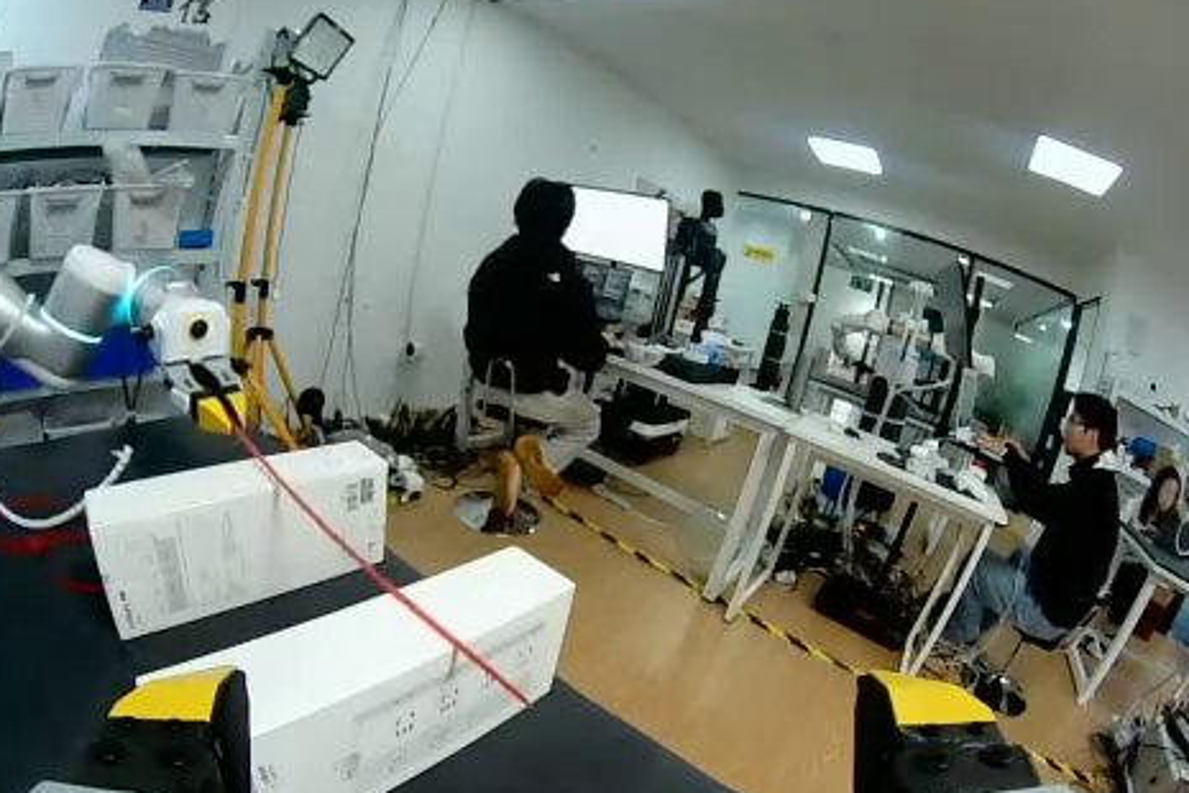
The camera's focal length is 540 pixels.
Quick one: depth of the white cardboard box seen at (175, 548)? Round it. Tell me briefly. Somewhere near 34 cm.
